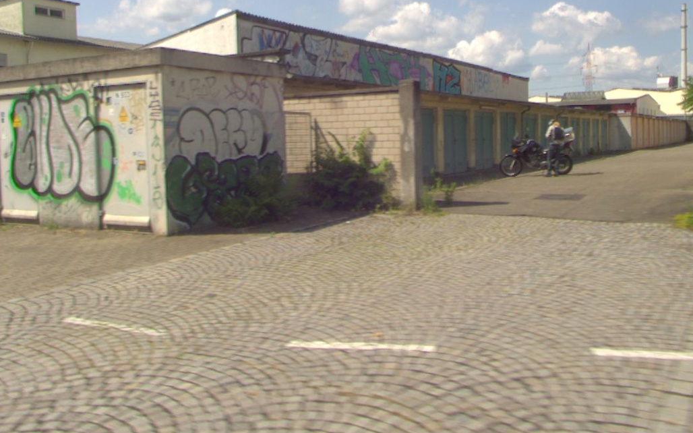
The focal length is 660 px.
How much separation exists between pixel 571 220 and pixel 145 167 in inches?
264

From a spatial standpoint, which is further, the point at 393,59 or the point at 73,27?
the point at 73,27

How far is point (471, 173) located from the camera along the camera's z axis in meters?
21.7

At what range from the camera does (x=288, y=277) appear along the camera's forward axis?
7.20 meters

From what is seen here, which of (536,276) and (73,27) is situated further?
(73,27)

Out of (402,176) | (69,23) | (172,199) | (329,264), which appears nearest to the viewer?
(329,264)

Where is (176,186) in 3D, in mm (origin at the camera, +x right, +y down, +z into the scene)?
(-2555, -439, 10013)

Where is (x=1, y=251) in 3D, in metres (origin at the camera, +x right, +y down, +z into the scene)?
(-4.68, 0.45, 9.11)

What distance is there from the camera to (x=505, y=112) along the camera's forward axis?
1025 inches

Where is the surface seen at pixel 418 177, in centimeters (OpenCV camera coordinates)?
(133, -69, 1212)

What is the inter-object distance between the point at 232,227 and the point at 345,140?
331 cm

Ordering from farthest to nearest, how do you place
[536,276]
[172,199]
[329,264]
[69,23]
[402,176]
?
[69,23] → [402,176] → [172,199] → [329,264] → [536,276]

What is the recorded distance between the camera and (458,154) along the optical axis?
22.1 m

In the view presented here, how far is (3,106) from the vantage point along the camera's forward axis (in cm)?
1180

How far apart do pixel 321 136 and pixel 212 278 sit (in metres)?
6.19

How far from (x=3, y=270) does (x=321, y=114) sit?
22.0ft

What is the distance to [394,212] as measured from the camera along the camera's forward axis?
11859 mm

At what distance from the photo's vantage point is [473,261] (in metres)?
7.65

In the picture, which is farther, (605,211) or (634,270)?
(605,211)

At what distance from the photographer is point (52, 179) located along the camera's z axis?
36.7 feet

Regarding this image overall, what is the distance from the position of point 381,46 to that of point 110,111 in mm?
17913

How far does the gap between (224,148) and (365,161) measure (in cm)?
293

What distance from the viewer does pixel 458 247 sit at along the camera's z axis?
8.53 metres
